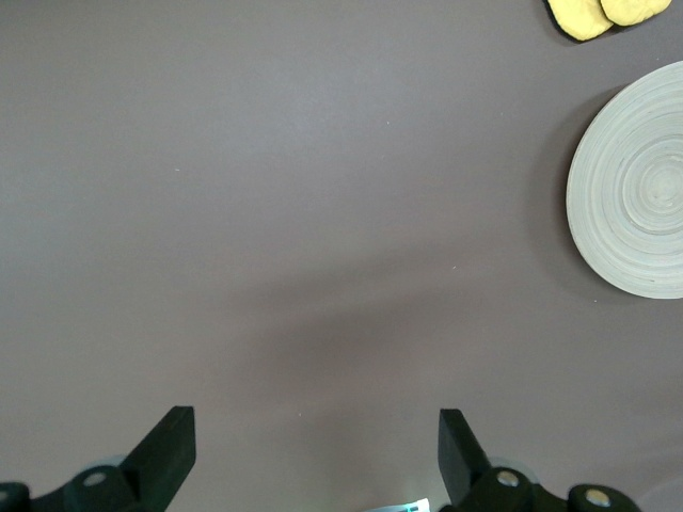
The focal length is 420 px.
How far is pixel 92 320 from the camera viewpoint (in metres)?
0.580

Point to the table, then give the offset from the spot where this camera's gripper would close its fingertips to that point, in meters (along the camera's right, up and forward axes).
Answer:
[316, 452], offset (-0.033, -0.231, 0.463)

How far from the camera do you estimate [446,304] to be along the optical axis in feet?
1.910

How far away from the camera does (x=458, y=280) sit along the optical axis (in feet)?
1.887

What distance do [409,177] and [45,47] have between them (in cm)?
48.1

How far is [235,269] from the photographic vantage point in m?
0.565

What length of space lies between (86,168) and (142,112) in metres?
0.105

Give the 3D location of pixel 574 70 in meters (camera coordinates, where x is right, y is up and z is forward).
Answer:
(0.293, 0.242, 0.522)

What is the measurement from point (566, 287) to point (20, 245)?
0.756 m

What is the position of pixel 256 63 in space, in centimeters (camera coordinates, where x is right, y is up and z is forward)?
(-11.0, 24.7, 51.4)

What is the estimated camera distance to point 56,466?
0.627 meters

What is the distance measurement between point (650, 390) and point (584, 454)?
13.9 centimetres

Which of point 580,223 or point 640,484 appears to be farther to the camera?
point 640,484

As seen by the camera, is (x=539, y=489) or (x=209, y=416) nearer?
(x=539, y=489)

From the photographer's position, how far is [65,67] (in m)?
0.512

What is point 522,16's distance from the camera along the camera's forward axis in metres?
0.508

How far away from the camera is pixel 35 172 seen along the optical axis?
53.8 centimetres

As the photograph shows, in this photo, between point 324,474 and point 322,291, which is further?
point 324,474
